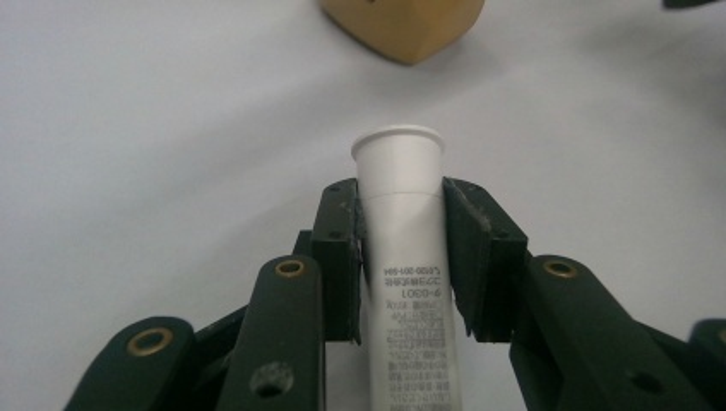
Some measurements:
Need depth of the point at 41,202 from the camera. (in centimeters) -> about 11.5 cm
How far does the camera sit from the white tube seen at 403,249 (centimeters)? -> about 9.0 cm
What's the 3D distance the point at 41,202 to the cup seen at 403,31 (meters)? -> about 0.146 m
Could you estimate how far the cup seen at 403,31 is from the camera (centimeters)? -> about 16.0 cm
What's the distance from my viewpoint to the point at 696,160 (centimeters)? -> about 17.6 cm
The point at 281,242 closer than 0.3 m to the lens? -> yes
